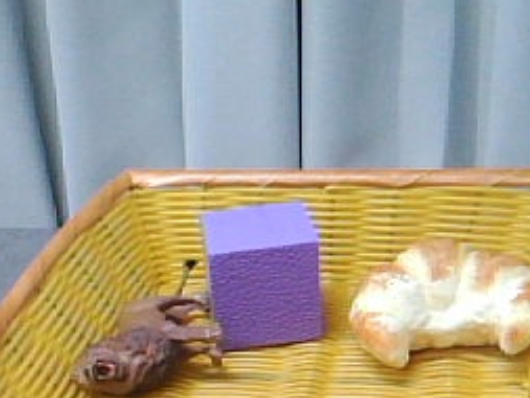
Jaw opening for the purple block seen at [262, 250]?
5.8 centimeters
